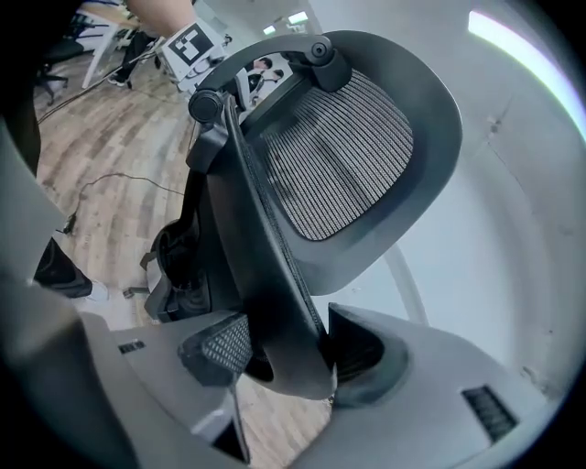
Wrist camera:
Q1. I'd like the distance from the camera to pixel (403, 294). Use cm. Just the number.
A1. 107

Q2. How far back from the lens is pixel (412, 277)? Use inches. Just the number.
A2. 41

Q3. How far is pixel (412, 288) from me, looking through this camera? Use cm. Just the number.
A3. 102

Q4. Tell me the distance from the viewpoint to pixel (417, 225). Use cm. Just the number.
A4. 107

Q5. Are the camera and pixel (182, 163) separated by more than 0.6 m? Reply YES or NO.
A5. YES

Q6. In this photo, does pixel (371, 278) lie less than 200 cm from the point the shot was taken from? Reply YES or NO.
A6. YES

